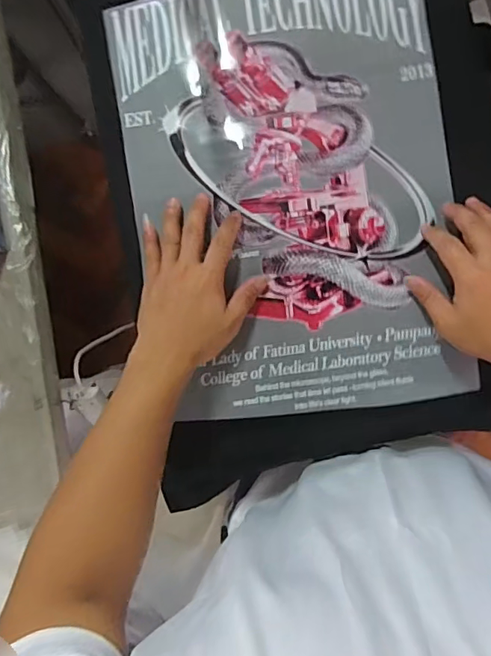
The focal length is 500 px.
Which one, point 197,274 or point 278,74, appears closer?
point 197,274

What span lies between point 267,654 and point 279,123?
0.477 meters

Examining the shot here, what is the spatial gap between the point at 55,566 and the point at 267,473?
315 millimetres

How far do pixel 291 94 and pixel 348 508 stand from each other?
0.415 m

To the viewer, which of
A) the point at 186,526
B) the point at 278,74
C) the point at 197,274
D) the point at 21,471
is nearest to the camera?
the point at 197,274

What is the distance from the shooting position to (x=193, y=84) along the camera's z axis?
0.547 m

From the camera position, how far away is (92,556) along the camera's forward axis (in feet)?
1.221

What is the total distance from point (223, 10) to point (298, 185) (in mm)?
204

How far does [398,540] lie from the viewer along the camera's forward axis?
0.297 metres

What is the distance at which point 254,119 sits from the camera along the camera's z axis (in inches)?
20.96

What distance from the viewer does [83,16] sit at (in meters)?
0.566

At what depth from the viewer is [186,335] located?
1.509 feet

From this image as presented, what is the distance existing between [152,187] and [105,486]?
306 millimetres

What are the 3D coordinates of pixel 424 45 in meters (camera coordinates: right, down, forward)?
(0.187, -0.292, 0.515)

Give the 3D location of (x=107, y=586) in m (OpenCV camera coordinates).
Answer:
(-0.102, 0.193, 0.377)

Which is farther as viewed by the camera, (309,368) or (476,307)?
(309,368)

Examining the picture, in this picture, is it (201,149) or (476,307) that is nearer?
(476,307)

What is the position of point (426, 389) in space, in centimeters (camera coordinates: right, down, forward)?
(18.6, 6.3, 48.9)

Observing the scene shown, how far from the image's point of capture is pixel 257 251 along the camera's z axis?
0.520m

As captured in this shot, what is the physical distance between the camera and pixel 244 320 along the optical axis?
504 millimetres

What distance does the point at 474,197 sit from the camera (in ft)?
1.557

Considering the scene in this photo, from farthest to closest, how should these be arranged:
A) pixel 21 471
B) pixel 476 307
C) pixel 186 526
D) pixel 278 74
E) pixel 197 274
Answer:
pixel 186 526, pixel 21 471, pixel 278 74, pixel 197 274, pixel 476 307

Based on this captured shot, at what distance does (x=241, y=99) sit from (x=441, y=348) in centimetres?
33.0
